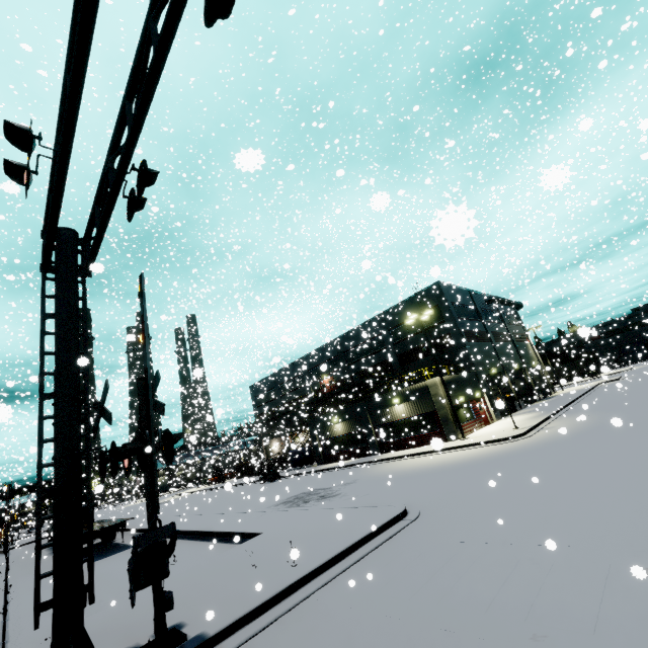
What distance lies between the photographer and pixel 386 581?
266 inches

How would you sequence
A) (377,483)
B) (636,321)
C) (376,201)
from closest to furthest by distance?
(376,201) < (377,483) < (636,321)

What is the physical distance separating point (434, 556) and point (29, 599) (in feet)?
53.3

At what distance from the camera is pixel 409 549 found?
8047 millimetres

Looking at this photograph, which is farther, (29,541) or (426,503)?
(29,541)

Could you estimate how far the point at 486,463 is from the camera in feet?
50.0

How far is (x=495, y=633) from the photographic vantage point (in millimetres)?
4496

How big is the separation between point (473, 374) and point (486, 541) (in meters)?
26.4

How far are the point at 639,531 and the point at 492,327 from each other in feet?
125

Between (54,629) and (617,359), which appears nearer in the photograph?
(54,629)

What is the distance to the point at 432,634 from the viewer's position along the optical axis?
190 inches

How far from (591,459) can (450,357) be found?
22676 mm

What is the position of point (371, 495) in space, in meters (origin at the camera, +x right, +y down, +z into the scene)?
(2.20, 8.02, 15.15)

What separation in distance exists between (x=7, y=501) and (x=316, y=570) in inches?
2977

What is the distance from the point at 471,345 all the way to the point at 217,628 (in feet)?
108

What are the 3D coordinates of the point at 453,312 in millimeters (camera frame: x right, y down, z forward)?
(13485, -1216, 33844)

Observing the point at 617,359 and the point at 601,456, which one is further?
the point at 617,359

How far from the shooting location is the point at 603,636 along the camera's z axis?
397 centimetres

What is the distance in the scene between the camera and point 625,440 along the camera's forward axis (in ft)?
41.0

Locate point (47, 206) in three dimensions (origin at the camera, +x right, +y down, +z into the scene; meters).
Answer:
(-5.96, -2.54, 6.98)

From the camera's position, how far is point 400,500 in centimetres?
1282

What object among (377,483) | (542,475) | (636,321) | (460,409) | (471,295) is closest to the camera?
(542,475)

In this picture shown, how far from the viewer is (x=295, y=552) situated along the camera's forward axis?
14.0 feet
